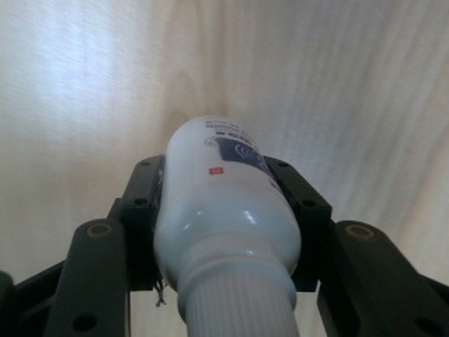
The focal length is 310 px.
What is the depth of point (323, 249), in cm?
7.5
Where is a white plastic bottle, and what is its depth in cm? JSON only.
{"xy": [228, 236], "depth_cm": 6.3}
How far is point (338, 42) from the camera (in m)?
0.11
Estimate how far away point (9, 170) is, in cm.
13.2
